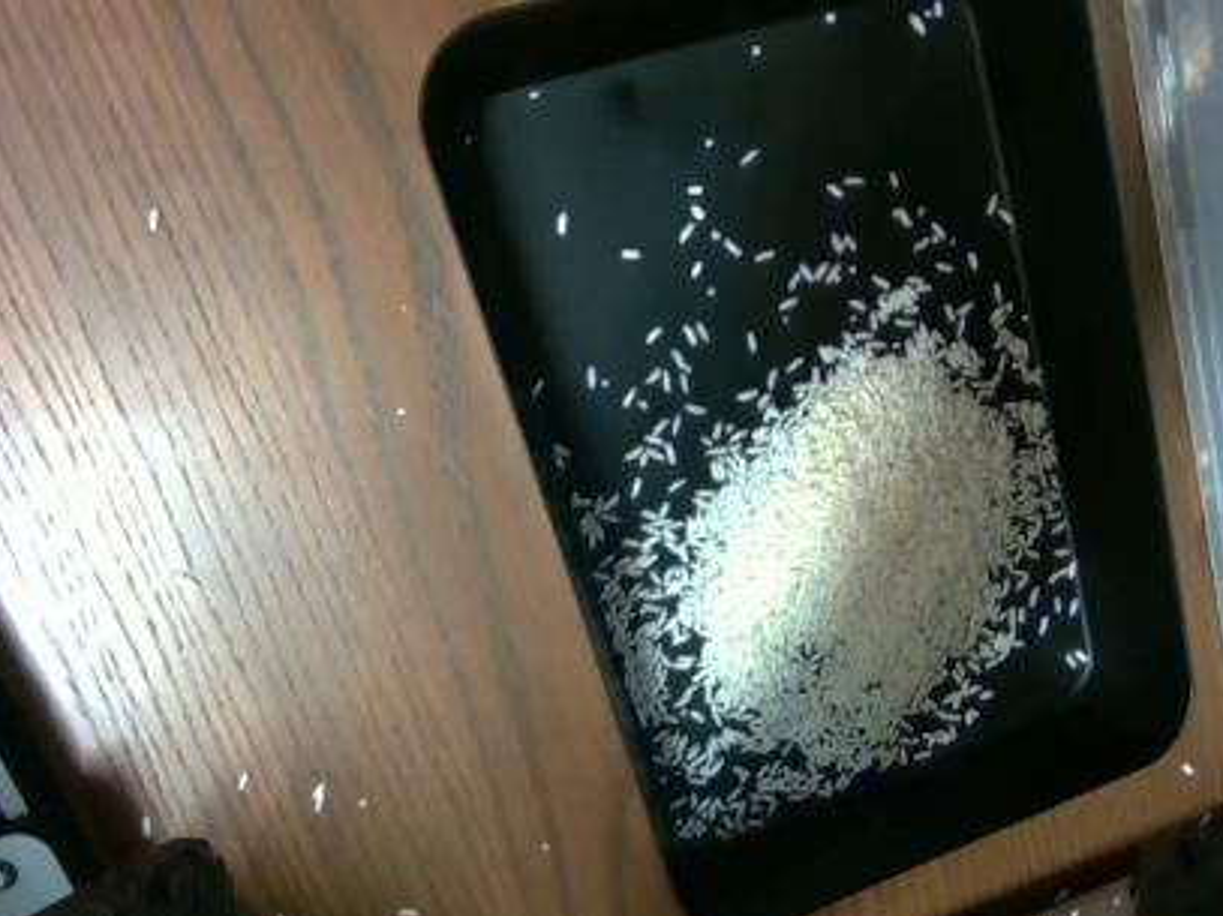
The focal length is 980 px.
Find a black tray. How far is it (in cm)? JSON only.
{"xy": [587, 91], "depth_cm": 27.9}
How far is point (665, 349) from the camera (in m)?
0.299
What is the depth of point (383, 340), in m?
0.283
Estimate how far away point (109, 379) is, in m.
0.268
